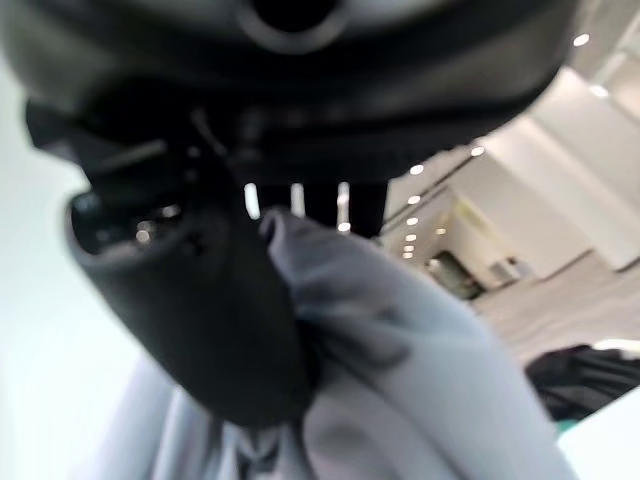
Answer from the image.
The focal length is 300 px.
[request] Need depth of the surface at (338, 435) from the camera. Use metres.
[reply] 0.067
[request] Which of the surface at (564, 23) and the surface at (200, 408) is at the greater distance from the camera?
[reply] surface at (200, 408)
[request] i need the depth for the surface at (260, 320)
Use metres.
[reply] 0.062
[request] How far away does the surface at (414, 333) sit from the point where this was shot in metres?
[reply] 0.068
[request] Give me the depth of the surface at (369, 410). Use metres.
[reply] 0.066
[request] How far away does the surface at (300, 454) sit from the point where this was shot in metres?
[reply] 0.069
